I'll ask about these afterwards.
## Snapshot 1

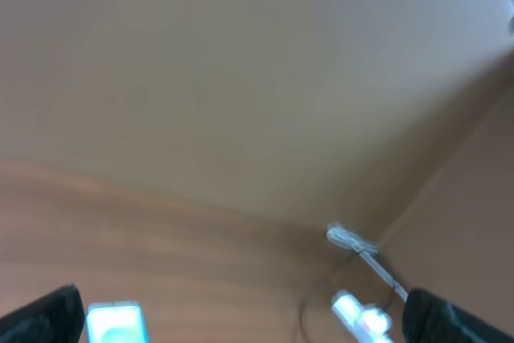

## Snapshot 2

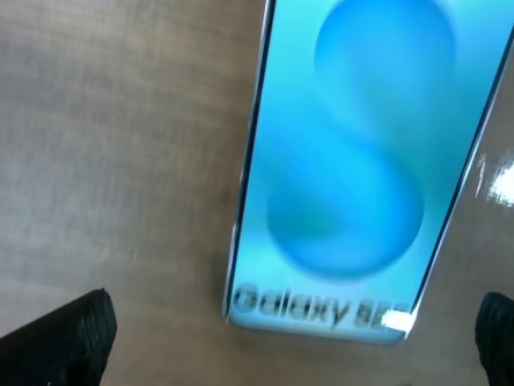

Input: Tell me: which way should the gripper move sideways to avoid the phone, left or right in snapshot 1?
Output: right
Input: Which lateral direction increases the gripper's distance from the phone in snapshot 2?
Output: left
